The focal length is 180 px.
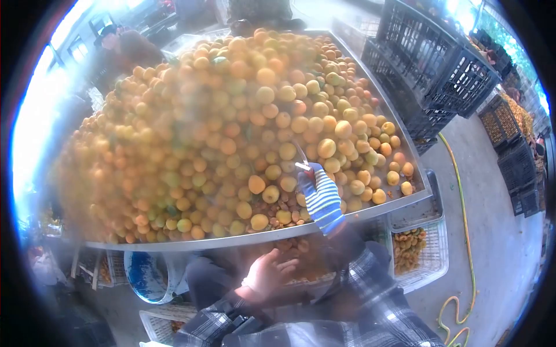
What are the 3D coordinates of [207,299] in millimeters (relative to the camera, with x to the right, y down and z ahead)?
(-192, 292, 331)

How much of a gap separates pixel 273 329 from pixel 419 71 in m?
0.847

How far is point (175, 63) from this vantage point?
1.246 ft

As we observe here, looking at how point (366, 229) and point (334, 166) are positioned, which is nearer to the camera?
point (334, 166)

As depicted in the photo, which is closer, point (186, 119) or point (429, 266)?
point (186, 119)

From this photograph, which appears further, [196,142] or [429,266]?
[429,266]

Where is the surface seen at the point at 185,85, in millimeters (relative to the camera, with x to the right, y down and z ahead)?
(-292, -276, 408)

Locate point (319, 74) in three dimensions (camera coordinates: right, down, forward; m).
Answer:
(0.116, -0.362, 0.528)

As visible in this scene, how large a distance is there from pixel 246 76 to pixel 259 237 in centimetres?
41.7

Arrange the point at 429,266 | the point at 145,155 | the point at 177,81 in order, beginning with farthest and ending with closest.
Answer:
the point at 429,266 → the point at 145,155 → the point at 177,81

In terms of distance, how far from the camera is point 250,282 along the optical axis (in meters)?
0.331

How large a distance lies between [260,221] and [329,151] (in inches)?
9.71

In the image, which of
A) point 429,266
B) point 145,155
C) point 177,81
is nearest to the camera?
point 177,81

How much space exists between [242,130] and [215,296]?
1.451 ft

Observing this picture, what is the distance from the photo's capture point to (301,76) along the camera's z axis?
46.9 centimetres

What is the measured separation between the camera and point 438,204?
0.589 m

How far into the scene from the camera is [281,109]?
436 millimetres

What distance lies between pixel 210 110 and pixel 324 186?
0.362 meters

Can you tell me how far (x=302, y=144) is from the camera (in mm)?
486

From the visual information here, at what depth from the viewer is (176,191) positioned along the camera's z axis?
18.46 inches

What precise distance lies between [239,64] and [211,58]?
0.325 feet

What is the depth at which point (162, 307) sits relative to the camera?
0.573 metres

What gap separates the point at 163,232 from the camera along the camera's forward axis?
454 mm
